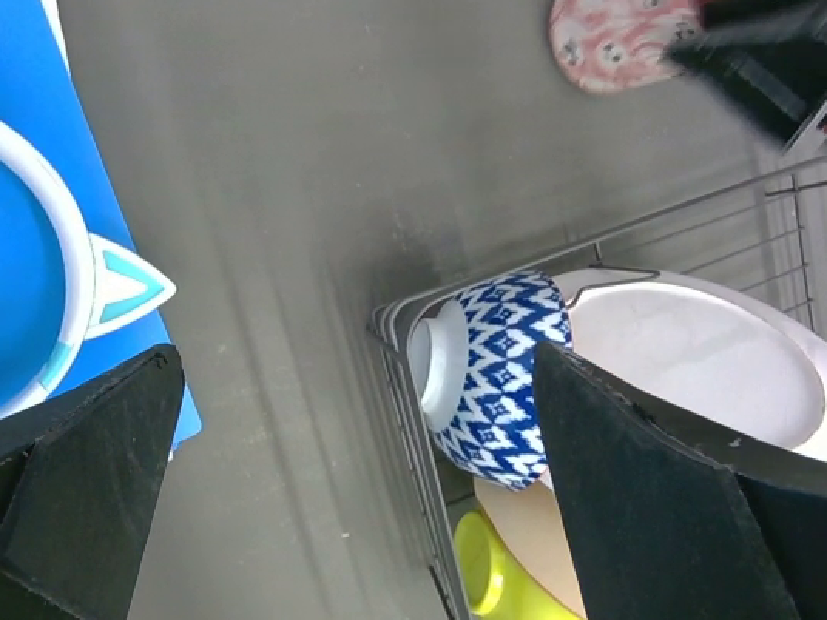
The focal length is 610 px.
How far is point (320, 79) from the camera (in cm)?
36.2
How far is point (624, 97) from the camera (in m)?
0.432
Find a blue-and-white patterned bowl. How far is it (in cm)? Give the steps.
Location: (471, 352)
Endpoints: (464, 469), (505, 276)
Size in pixels = sqrt((505 - 464)**2 + (469 - 276)**2) = 197 px
Actual size ~ 9.9 cm
Depth = focal length * actual size / size in pixels = 610 * 9.9 / 197 = 30.7 cm
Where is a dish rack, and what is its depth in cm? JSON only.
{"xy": [752, 236], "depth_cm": 48.2}
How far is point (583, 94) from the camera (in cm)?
42.2
